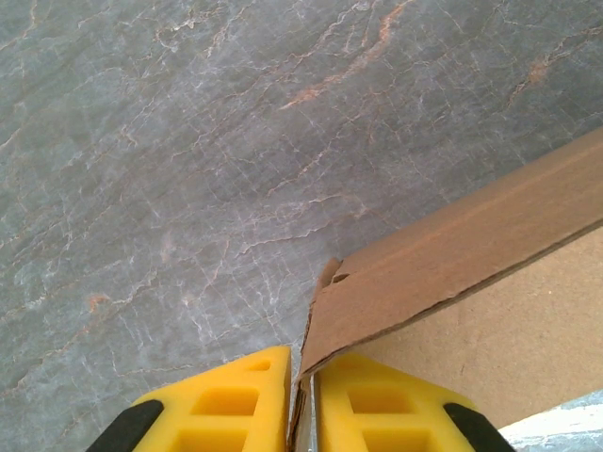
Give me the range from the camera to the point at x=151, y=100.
Roughly 314 millimetres.
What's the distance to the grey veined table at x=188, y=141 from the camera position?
Roughly 303 millimetres.
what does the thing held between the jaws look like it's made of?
it looks like it's made of cardboard.
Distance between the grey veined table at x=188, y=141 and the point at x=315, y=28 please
Roughly 136 millimetres.
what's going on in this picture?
a gripper with two jaws is closed around the edge of a brown cardboard piece, over a grey veined surface.
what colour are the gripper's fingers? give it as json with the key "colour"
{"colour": "yellow"}
